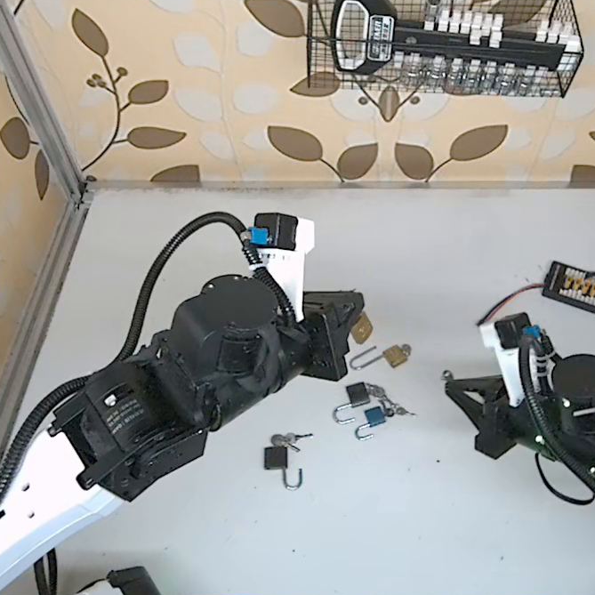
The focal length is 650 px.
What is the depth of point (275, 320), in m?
0.461
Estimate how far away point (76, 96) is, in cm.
112.2
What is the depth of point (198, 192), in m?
1.228
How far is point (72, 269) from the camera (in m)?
1.117
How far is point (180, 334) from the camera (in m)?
0.455
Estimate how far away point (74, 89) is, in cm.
111.9
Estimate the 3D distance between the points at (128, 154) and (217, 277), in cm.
83.2
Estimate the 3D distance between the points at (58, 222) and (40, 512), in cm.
92.7
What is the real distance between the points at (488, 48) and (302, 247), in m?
0.436
